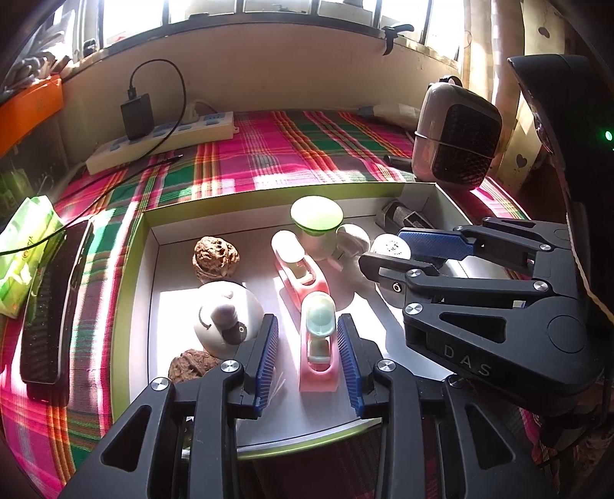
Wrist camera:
more distant: pixel (376, 325) or the pale green cap at (319, 346): pixel (376, 325)
true distance the pale green cap at (319, 346) to pixel (339, 81) (meters): 0.504
depth of pixel (452, 127) (meters): 0.190
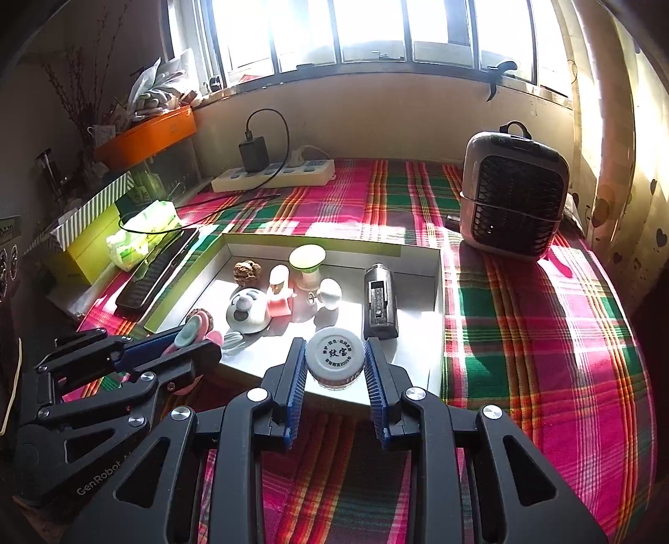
more distant: the plaid cloth at (523, 335) or the charger at (254, 154): charger
true distance the small heater at (512, 195) to the small white-capped jar at (335, 362) (meters): 0.228
depth of pixel (446, 206) (meters): 0.343
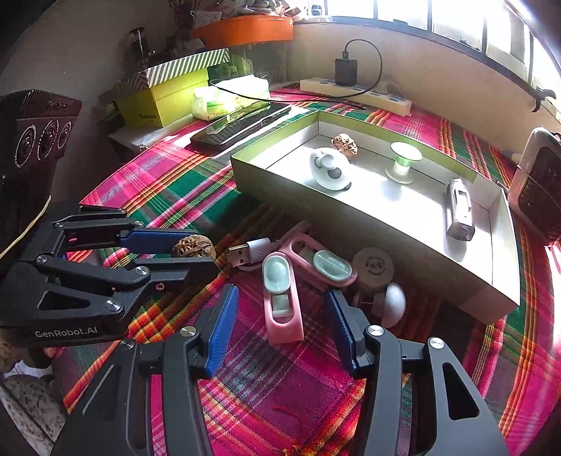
more distant: the green spool at (403, 161) or the cardboard box at (386, 239): green spool
true distance the round wooden disc at (373, 263) to pixel (200, 126) (meters): 0.348
depth of the white knob at (393, 303) (meters): 0.097
